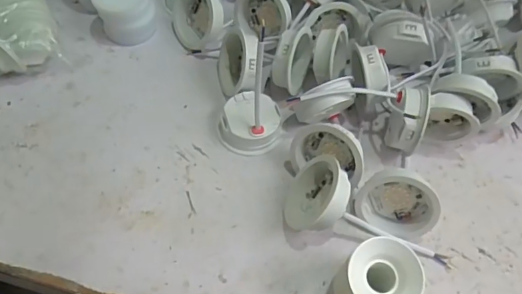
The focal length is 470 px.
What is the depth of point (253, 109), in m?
0.42
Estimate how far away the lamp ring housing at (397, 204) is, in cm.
43.1
